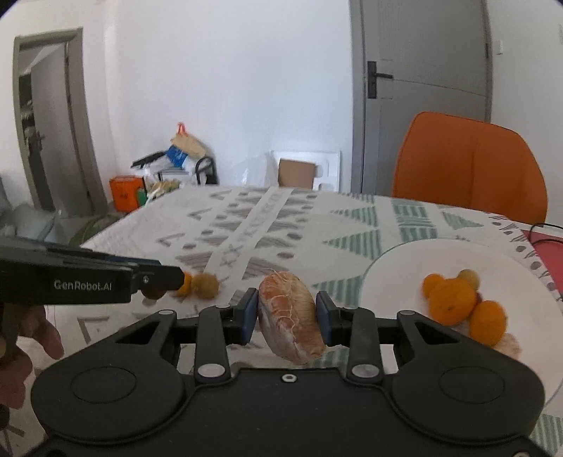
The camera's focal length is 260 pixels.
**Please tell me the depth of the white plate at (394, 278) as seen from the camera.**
22.1 cm.

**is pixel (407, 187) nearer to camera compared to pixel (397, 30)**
Yep.

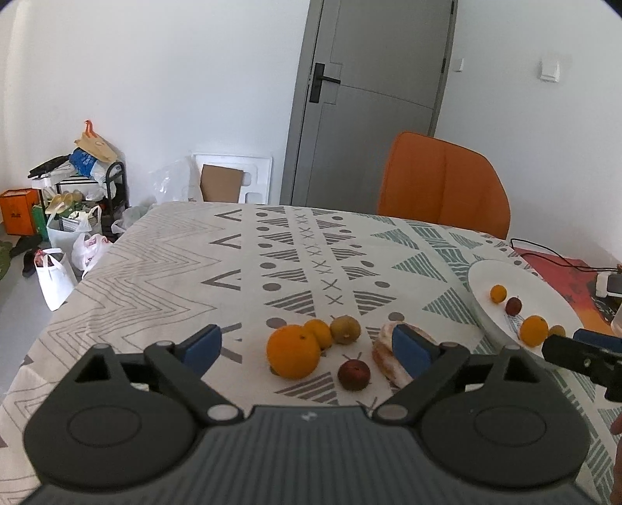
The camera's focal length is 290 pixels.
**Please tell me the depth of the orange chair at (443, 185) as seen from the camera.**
77.2 cm.

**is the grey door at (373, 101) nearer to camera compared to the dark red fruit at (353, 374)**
Nope.

